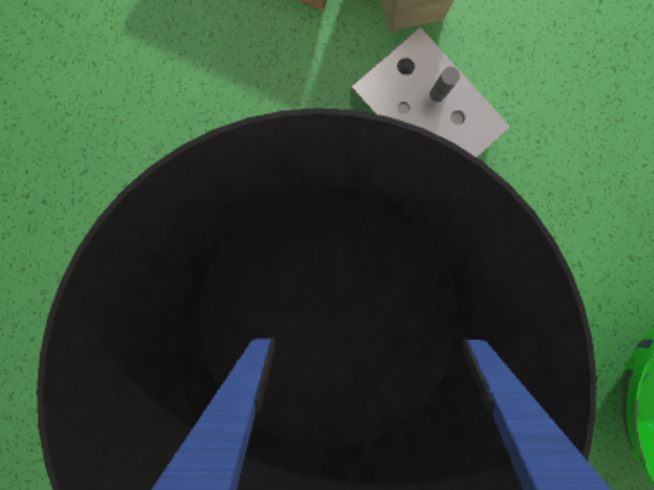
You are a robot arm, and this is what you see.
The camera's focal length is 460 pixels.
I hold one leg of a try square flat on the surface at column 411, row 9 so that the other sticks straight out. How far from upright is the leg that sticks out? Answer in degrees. 90°
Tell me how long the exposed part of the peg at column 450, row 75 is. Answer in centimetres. 3.7 cm
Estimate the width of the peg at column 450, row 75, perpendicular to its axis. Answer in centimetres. 1.1 cm
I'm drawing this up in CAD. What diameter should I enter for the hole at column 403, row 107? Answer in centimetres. 0.9 cm
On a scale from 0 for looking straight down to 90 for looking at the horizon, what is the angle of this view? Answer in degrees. 2°
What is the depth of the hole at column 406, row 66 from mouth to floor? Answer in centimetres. 2.3 cm
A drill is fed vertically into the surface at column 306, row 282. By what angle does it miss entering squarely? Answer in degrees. 0°
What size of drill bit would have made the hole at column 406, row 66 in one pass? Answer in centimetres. 1.3 cm
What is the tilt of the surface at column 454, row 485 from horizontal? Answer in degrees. 85°
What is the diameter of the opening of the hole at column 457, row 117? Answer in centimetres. 1.0 cm
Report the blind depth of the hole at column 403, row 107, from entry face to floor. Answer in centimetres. 0.5 cm
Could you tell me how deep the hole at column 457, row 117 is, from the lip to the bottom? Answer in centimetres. 0.7 cm
